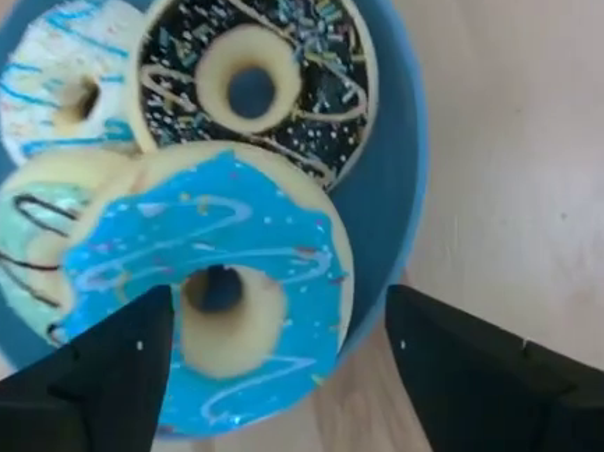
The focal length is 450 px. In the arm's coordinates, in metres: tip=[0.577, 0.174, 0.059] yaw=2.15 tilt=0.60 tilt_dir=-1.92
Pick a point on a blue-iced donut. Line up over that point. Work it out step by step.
Blue-iced donut: pixel (207, 285)
Where the gripper would land: (285, 301)
Offset right in the picture ≈ -0.023 m
Offset up in the picture ≈ 0.004 m
Picture right, in the arm's axes = (cos(yaw), sin(yaw)) = (cos(2.15), sin(2.15)) = (-0.547, 0.837)
Picture up, in the arm's axes = (-sin(yaw), cos(yaw)) = (-0.837, -0.547)
Move = offset right × picture right + offset up × picture up = -0.023 × (-0.547, 0.837) + 0.004 × (-0.837, -0.547) = (0.009, -0.021) m
Goal = tip + move = (0.577, 0.174) + (0.009, -0.021) = (0.586, 0.153) m
Distance to move = √(0.009² + (-0.021)²) = 0.023 m
Lined up to begin with (within 0.02 m)? 0.023 ≥ 0.02, so no
